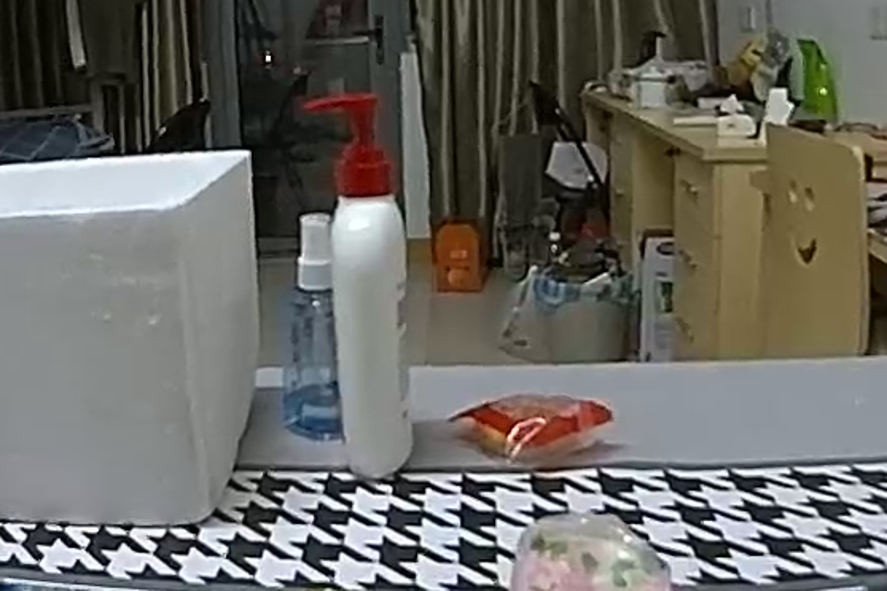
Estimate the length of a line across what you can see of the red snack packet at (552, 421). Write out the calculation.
Real size ≈ 8.4 cm
Opposite edges: (461, 436), (611, 413)
Apparent size = √((611 − 461)² + (436 − 413)²) = 152 px
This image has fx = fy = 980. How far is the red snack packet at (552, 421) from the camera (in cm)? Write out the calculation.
Distance = focal length × real size / apparent size = 980 × 8.4 / 152 = 54.2 cm
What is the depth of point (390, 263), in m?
0.484
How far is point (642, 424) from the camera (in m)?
0.567
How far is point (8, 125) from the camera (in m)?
3.529
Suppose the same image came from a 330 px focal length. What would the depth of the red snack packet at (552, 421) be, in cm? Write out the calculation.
Distance = focal length × real size / apparent size = 330 × 8.4 / 152 = 18.2 cm
